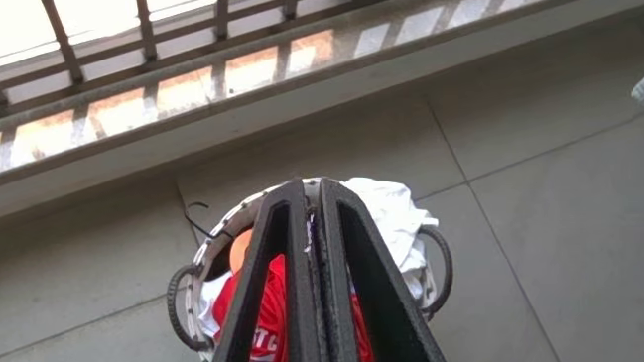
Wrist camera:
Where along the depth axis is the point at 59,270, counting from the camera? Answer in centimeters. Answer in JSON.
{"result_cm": 130.0}
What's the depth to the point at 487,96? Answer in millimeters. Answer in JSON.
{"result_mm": 1602}
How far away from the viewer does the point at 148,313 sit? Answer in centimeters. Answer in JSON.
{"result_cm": 129.9}
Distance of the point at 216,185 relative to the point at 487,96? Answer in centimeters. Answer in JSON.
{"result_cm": 68.2}
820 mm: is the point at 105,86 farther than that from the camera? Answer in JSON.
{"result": true}
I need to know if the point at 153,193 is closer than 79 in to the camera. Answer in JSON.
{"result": true}
